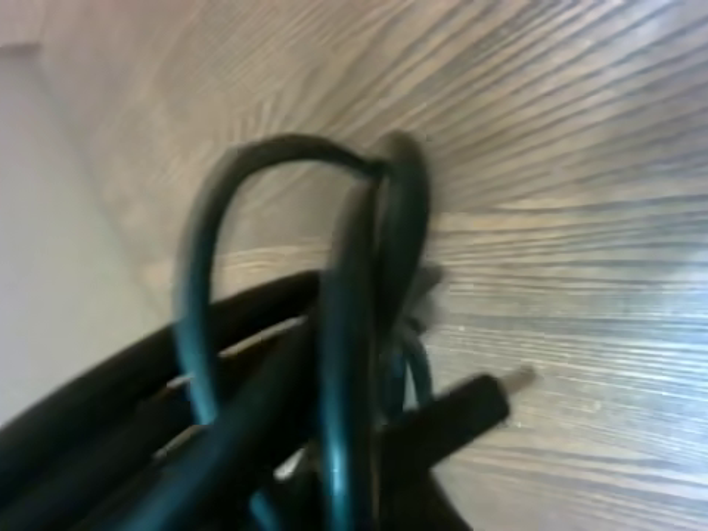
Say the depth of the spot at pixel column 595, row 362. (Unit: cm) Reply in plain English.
The depth of the spot at pixel column 595, row 362 is 26.9 centimetres.
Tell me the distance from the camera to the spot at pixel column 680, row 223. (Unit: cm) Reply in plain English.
The spot at pixel column 680, row 223 sits 20.7 centimetres from the camera.
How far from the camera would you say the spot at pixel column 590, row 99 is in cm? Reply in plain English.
In this image, the depth of the spot at pixel column 590, row 99 is roughly 21.4 centimetres.
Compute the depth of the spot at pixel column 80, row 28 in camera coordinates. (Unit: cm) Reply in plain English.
The z-distance from the camera to the spot at pixel column 80, row 28 is 61.0 centimetres.
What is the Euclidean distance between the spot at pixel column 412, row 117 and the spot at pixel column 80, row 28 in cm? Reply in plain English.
As the crow flies, the spot at pixel column 412, row 117 to the spot at pixel column 80, row 28 is 53.6 centimetres.
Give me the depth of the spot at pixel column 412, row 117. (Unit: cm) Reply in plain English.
The distance between the lens and the spot at pixel column 412, row 117 is 29.2 centimetres.
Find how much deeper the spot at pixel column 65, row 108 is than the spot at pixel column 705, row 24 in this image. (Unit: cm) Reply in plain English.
Along the optical axis, the spot at pixel column 65, row 108 lies beyond the spot at pixel column 705, row 24 by 62.2 centimetres.
